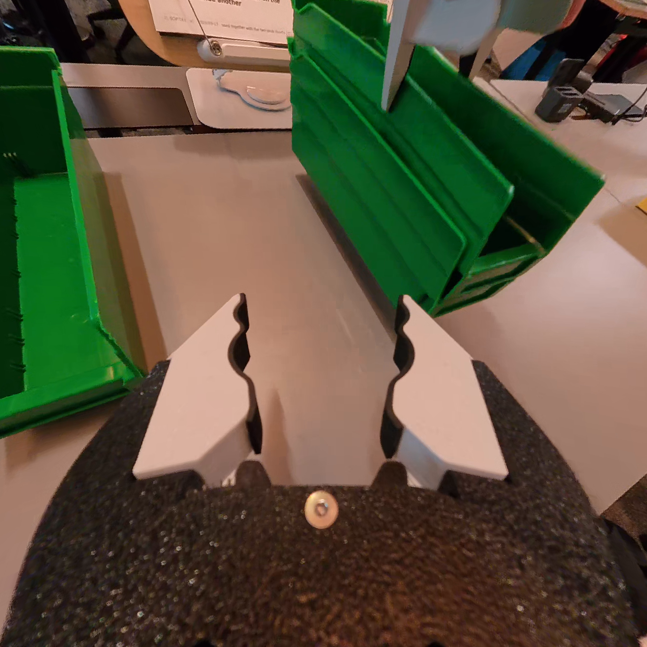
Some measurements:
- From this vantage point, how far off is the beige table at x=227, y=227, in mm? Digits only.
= 312
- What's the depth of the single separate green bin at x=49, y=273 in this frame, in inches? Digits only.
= 9.8
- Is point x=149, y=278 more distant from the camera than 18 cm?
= yes
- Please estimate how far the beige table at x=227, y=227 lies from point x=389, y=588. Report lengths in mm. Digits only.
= 333
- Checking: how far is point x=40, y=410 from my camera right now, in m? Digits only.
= 0.168
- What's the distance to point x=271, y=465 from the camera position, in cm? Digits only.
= 21.4
